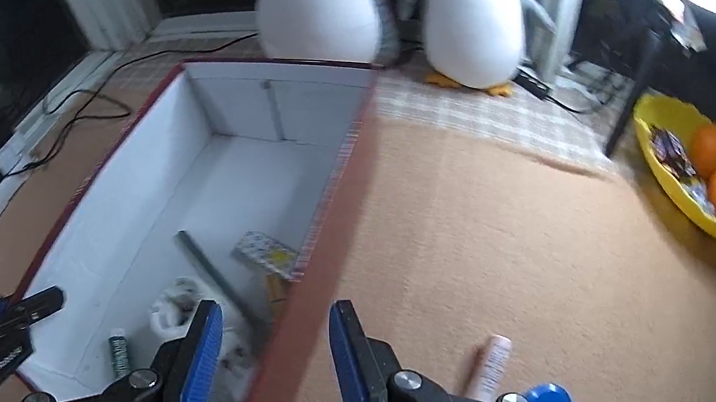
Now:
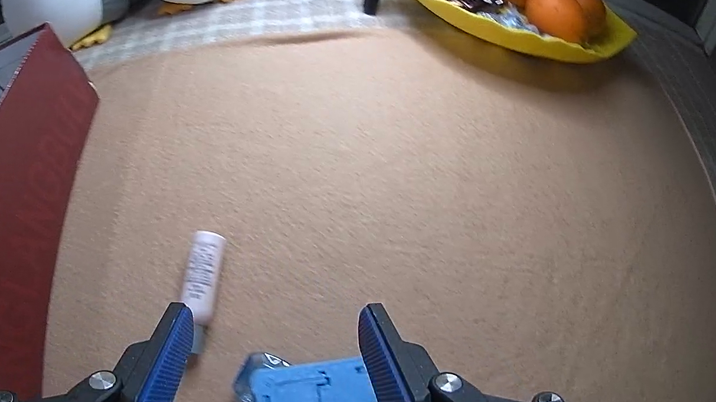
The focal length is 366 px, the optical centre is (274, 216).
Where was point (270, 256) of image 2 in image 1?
[532, 364]
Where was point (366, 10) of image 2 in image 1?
[605, 151]
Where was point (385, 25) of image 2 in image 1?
[618, 173]
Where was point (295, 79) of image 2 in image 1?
[559, 207]
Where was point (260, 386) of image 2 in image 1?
out of view
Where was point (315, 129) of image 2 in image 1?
[573, 262]
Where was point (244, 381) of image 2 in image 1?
out of view
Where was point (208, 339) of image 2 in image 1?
out of view
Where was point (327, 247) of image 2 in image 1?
[569, 366]
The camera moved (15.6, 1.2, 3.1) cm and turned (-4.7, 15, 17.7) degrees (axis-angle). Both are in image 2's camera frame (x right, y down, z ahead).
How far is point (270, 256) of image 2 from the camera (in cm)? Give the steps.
Same point in image 1: (532, 364)
Lens distortion: too large to triangulate
Depth by eye ~ 22.6 cm
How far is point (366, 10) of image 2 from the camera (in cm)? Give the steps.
Same point in image 1: (605, 151)
Lens distortion: too large to triangulate
Depth by eye ~ 32.0 cm
